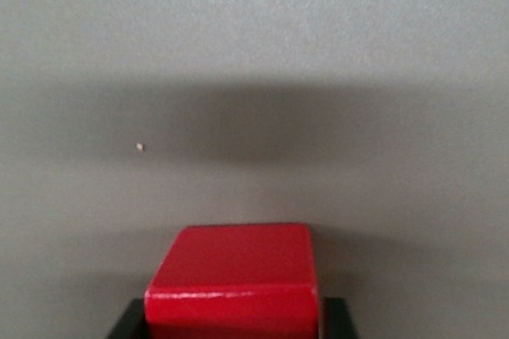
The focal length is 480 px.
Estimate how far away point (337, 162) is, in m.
0.172
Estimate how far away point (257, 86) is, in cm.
16.8
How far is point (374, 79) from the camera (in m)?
0.166
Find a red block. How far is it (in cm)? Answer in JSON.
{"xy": [231, 296], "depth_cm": 13.5}
